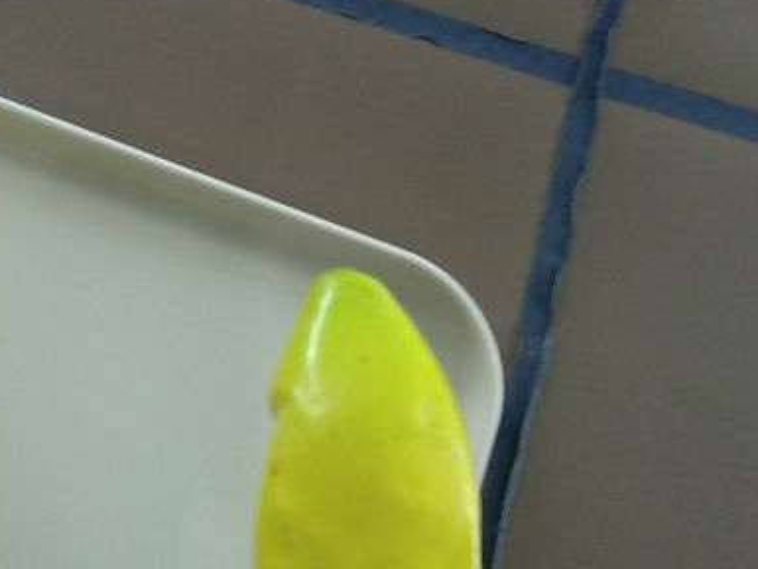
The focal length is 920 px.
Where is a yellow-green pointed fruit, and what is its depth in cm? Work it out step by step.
Location: (369, 520)
Edge pixels: (260, 503), (477, 495)
Size in pixels = √((477 - 260)² + (503 - 495)²) = 217 px
Actual size ≈ 3.4 cm
Depth = focal length · actual size / size in pixels = 920 · 3.4 / 217 = 14.4 cm
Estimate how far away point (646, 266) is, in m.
0.246
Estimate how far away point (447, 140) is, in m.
0.252
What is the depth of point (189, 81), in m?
0.252
